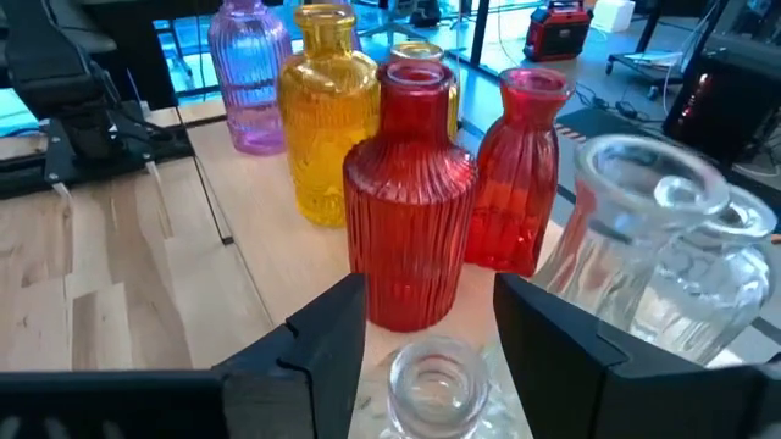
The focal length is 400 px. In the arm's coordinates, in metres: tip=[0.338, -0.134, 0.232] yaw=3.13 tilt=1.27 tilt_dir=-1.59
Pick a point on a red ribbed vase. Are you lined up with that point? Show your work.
Red ribbed vase: at (409, 194)
Where the gripper would land if lowered vertically: below the image
Offset right in the image: about -0.007 m
Offset up in the image: about 0.056 m
Image right, in the arm's axes = (cos(yaw), sin(yaw)) = (cos(3.13), sin(3.13)) = (-1.000, 0.012)
Image up, in the arm's axes = (-sin(yaw), cos(yaw)) = (-0.012, -1.000)
Move = offset right * image right + offset up * image up = -0.007 * (-1.000, 0.012) + 0.056 * (-0.012, -1.000) = (0.006, -0.056) m
Target = tip + move = (0.338, -0.134) + (0.006, -0.056) = (0.344, -0.190) m
Length of the move = sqrt(0.006^2 + (-0.056)^2) = 0.056 m
Lined up (within 0.02 m)? 0.056 >= 0.02, so no
